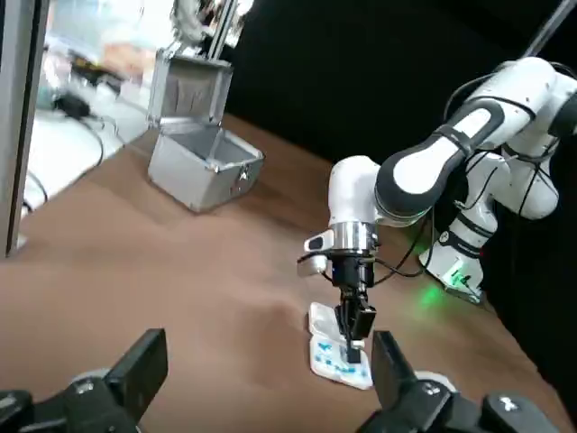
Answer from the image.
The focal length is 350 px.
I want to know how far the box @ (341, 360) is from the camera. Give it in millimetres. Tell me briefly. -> The range from the camera to the box @ (341, 360) is 605 millimetres.
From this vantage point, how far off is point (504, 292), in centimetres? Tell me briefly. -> The z-distance from the camera to point (504, 292) is 106.1 centimetres.
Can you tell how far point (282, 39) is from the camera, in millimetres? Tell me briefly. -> The distance between the lens and point (282, 39) is 1441 millimetres.
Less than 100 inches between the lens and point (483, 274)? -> yes
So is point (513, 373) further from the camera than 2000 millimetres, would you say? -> no
